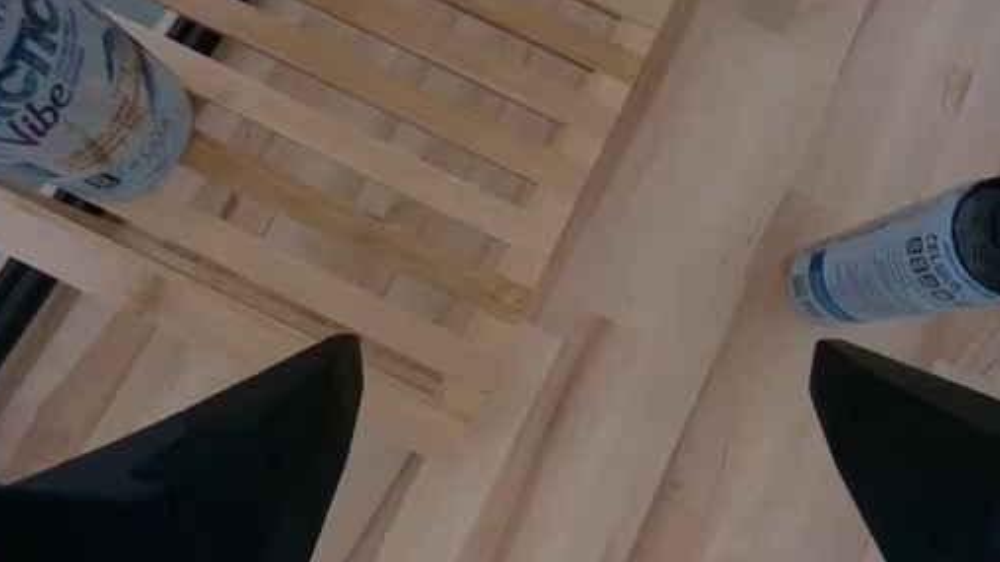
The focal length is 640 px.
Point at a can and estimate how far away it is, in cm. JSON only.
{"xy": [969, 249], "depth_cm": 27.6}
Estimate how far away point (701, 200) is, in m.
0.43
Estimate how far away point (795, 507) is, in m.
0.41
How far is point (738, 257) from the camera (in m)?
0.43
